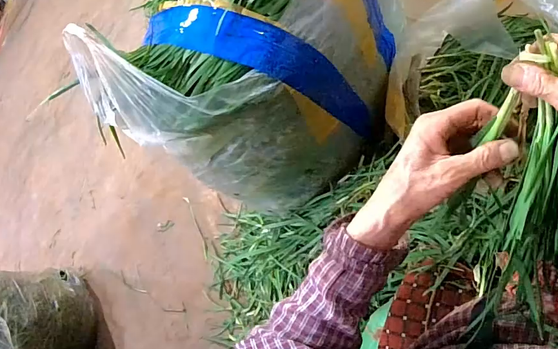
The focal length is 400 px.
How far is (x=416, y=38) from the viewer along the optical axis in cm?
67.1

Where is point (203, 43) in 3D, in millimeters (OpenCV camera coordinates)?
(-105, -160, 488)

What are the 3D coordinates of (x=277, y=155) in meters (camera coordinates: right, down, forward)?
(-0.002, -0.029, 0.599)

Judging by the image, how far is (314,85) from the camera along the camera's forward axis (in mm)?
534

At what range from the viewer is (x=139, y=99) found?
17.97 inches

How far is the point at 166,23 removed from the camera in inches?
22.23

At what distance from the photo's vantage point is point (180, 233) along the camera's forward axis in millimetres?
1146

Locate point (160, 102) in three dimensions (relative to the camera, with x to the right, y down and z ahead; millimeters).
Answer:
(-145, -79, 455)

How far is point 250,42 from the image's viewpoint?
1.540 feet

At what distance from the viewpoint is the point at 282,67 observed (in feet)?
1.575

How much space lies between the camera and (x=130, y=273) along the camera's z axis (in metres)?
1.222

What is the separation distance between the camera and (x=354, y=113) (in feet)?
2.142
